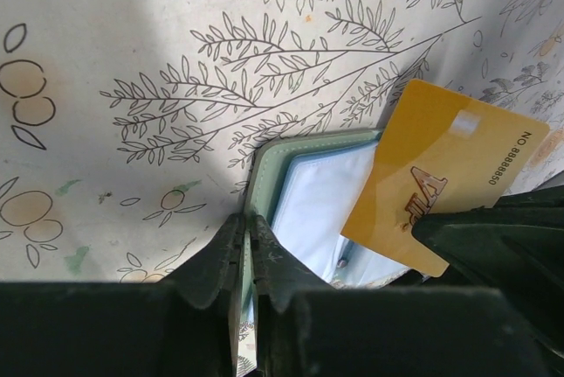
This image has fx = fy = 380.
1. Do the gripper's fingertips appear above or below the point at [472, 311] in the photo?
Above.
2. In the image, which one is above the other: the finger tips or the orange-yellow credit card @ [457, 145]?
The orange-yellow credit card @ [457, 145].
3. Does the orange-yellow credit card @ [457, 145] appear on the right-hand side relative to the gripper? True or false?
True.
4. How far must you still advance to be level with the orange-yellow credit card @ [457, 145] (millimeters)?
Approx. 26 mm.
